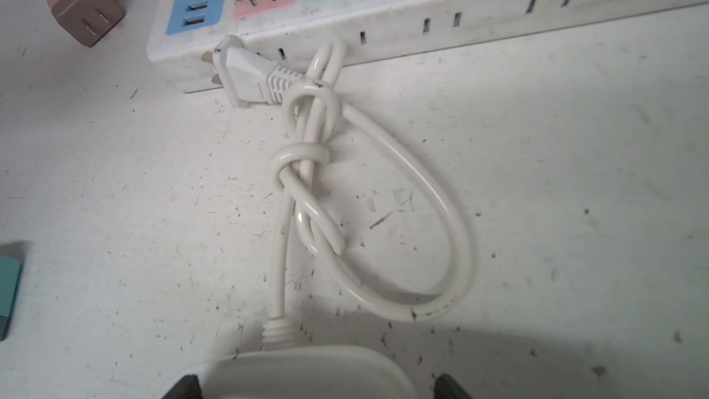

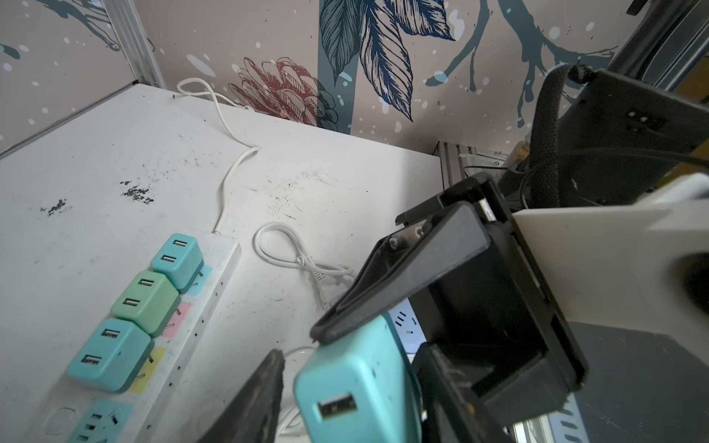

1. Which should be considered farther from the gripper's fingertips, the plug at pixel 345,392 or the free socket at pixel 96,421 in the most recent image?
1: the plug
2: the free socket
2
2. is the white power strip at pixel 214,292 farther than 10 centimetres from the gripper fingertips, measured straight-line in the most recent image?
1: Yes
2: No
1
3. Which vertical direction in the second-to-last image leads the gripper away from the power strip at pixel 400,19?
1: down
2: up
1
